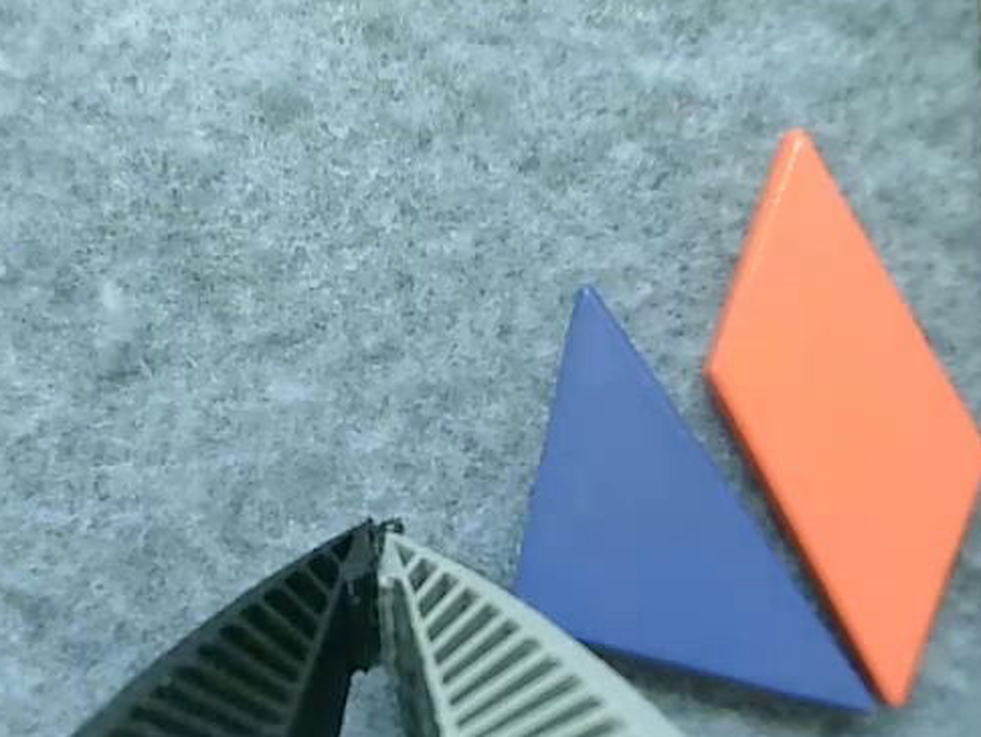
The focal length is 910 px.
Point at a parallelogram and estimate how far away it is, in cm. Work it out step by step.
Position in the image: (848, 407)
Edge pixels: (754, 468), (941, 364)
Apparent size = √((941 − 754)² + (468 − 364)²) = 214 px
Actual size ≈ 2.6 cm
Distance from the camera = focal length × actual size / apparent size = 910 × 2.6 / 214 = 11.1 cm
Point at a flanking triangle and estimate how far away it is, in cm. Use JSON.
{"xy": [654, 531], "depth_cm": 11.7}
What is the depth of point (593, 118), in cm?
13.0
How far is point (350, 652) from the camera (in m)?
0.116
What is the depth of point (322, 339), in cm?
13.4
